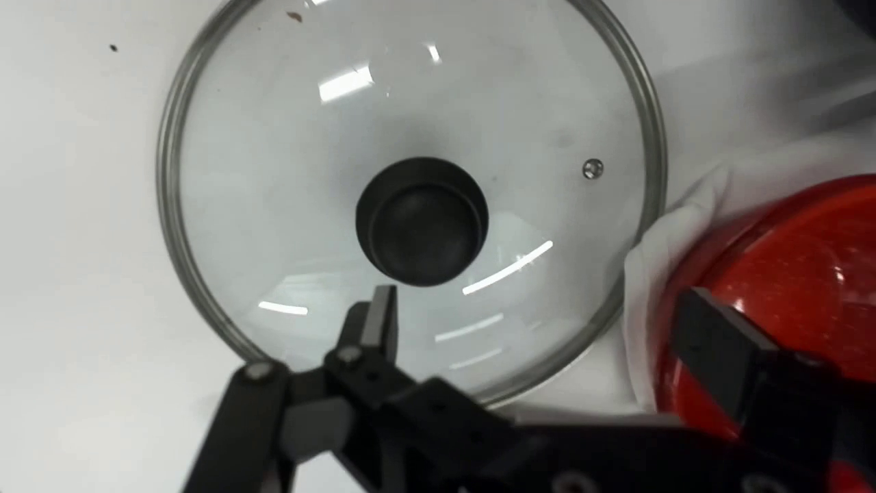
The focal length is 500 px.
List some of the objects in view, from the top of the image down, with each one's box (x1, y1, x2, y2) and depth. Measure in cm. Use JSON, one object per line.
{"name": "glass pot lid", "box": [157, 0, 666, 404], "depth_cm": 25.4}
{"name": "white cloth", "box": [623, 125, 876, 412], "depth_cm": 25.7}
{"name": "red bowl", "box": [648, 175, 876, 492], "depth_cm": 25.0}

